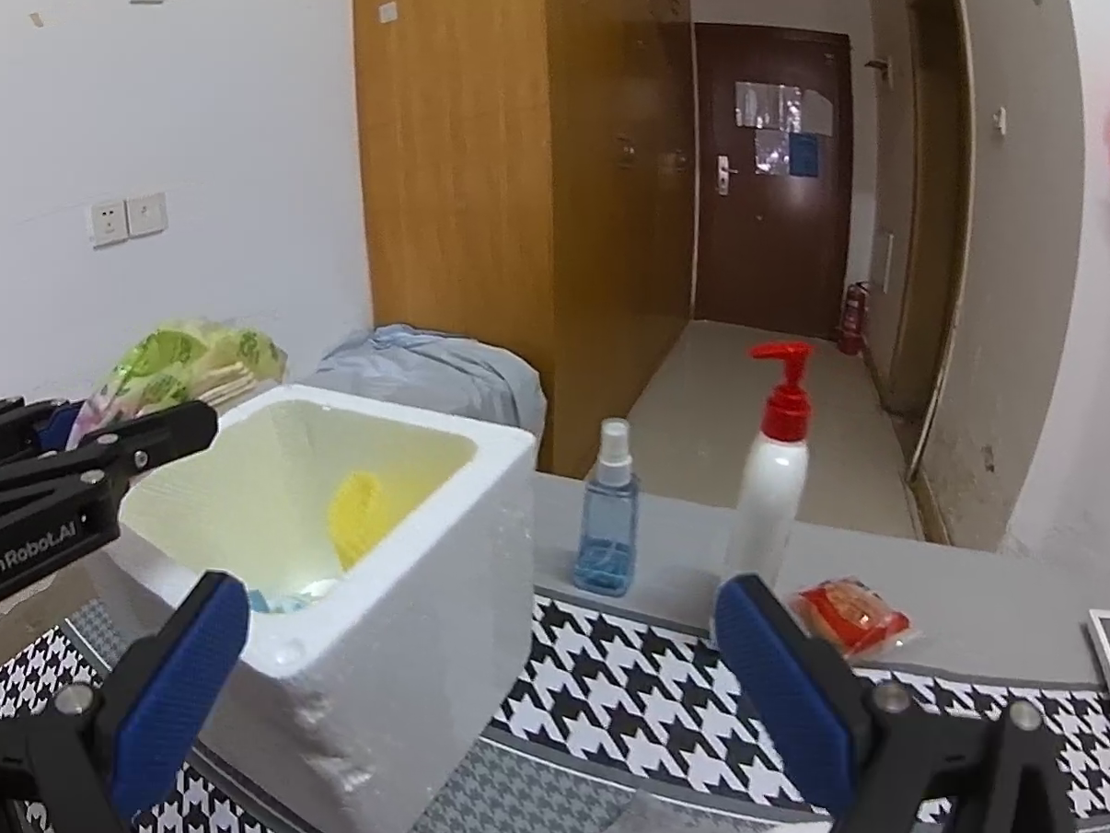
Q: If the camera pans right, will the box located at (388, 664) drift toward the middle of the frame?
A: no
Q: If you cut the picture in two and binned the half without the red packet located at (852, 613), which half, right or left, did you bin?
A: left
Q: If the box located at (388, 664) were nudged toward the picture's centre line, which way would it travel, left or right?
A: right
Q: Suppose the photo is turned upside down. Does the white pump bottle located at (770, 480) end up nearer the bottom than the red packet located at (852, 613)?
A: yes
